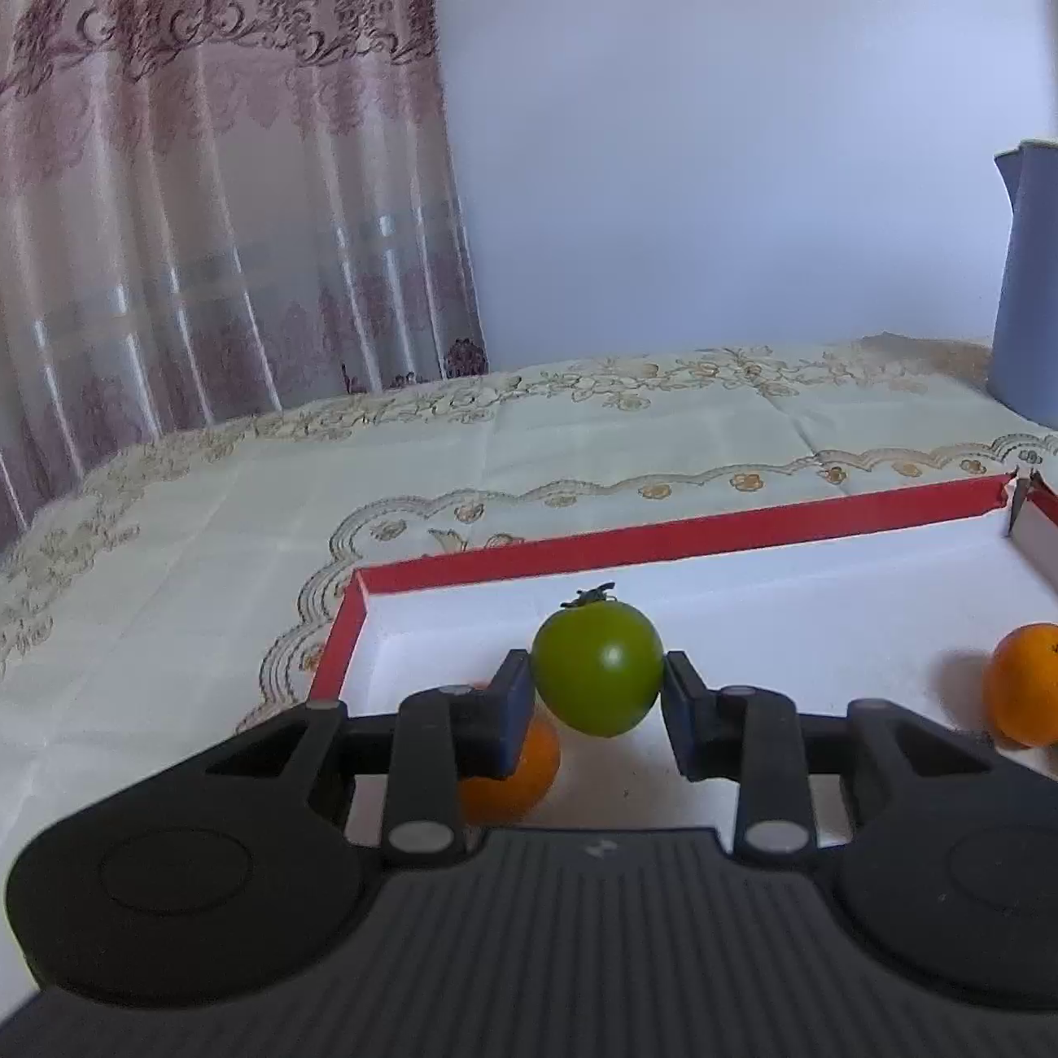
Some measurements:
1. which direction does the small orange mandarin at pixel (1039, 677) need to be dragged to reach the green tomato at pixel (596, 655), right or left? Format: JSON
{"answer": "left"}
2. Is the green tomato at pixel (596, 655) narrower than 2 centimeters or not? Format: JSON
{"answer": false}
